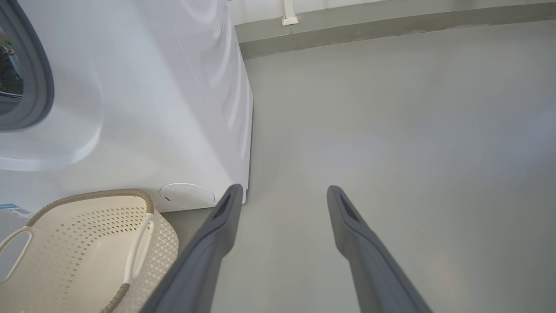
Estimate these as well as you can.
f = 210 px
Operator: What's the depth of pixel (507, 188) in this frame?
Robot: 16.5 inches.
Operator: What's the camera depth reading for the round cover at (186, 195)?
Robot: 17.7 inches.
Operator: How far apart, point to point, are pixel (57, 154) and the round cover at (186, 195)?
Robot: 9.0 inches.
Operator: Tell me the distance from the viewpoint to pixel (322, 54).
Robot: 34.9 inches.
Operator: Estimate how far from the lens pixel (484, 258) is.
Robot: 13.9 inches.
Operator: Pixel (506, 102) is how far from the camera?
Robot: 22.3 inches.
